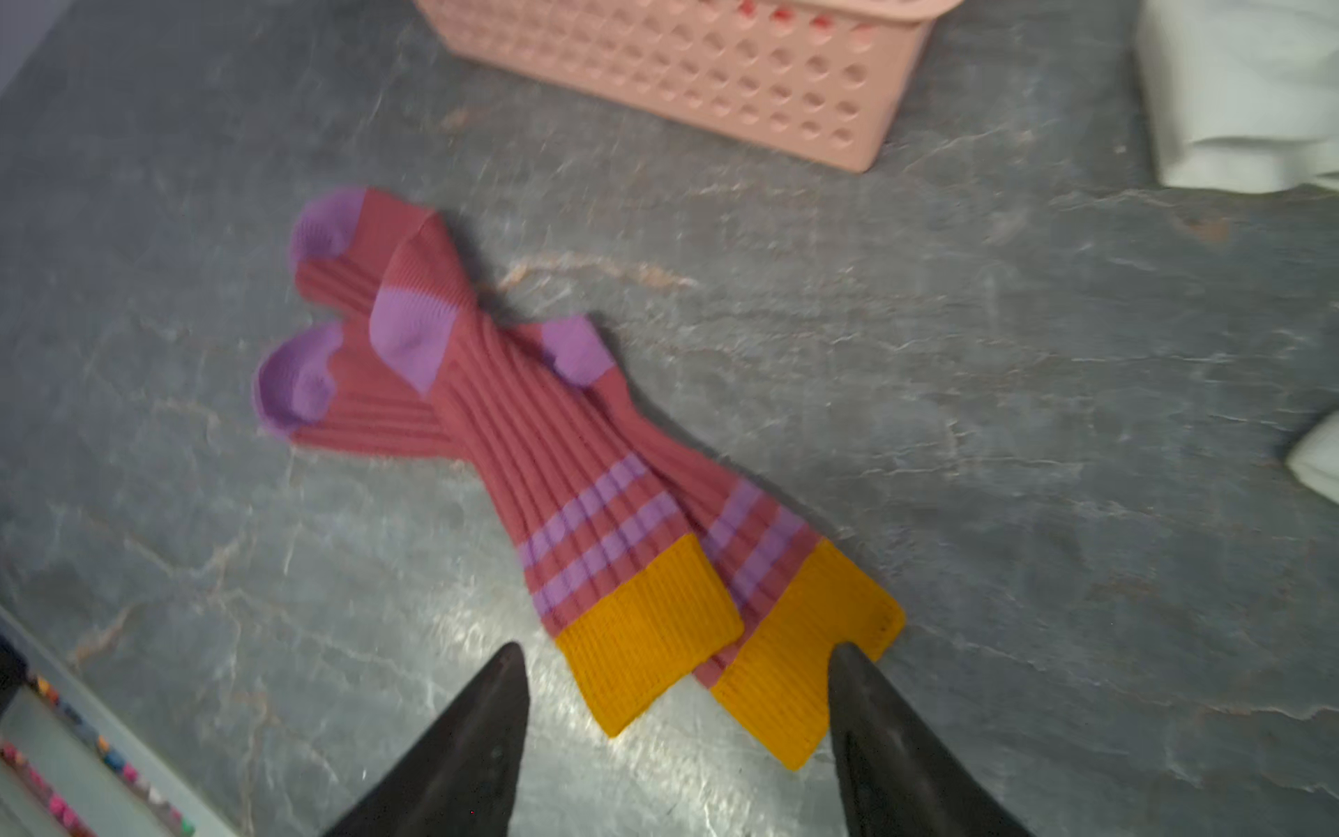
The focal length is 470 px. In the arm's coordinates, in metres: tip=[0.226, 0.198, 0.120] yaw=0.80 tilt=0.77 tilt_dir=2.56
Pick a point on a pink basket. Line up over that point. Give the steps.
Pink basket: at (788, 77)
Where the gripper would land: (715, 620)
Error right in the picture ≈ 0.037 m
Error up in the picture ≈ 0.199 m
Picture right, in the arm's axes = (cos(yaw), sin(yaw)) = (cos(0.80), sin(0.80)) = (0.697, 0.717)
Picture up, in the arm's axes = (-sin(yaw), cos(yaw)) = (-0.717, 0.697)
Move = error right × picture right + error up × picture up = 0.037 × (0.697, 0.717) + 0.199 × (-0.717, 0.697) = (-0.117, 0.165) m
New position = tip + move = (0.226, 0.198) + (-0.117, 0.165) = (0.109, 0.363) m
Length of the move = √((-0.117)² + 0.165²) = 0.202 m
Already lined up (within 0.02 m)? 0.202 ≥ 0.02, so no
